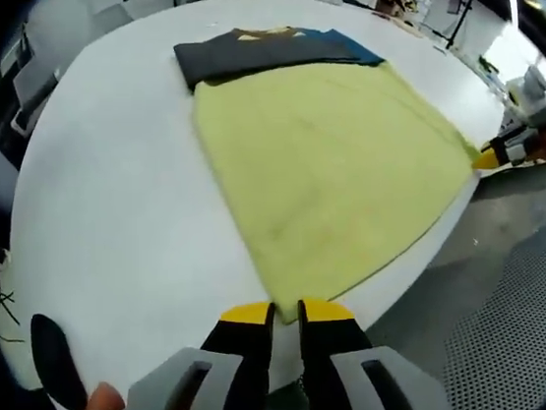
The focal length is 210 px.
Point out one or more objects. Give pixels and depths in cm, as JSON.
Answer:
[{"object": "pale yellow-green garment", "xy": [334, 169], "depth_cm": 16.6}, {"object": "white table", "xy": [117, 199], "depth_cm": 14.1}]

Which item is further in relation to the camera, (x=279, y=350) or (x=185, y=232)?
(x=185, y=232)

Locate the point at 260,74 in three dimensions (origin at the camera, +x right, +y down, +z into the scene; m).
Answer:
(-0.019, -0.161, 0.221)

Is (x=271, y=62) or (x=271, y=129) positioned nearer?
(x=271, y=129)

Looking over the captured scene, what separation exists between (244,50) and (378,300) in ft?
1.107

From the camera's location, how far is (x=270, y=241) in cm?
13.7

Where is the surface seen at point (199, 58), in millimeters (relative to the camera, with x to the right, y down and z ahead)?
(-104, -198, 220)

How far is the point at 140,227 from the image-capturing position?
0.438ft

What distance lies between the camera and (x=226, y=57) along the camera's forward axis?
22.5 centimetres

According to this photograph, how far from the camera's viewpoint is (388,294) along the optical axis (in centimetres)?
12.7

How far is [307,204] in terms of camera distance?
0.495 feet

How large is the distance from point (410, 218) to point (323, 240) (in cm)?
8.7

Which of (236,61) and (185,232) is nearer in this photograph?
(185,232)

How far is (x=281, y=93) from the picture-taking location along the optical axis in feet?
0.674

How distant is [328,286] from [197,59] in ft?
0.984

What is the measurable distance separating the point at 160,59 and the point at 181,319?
363 mm

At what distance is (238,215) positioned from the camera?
0.143 meters

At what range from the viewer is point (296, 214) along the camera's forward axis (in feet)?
0.480
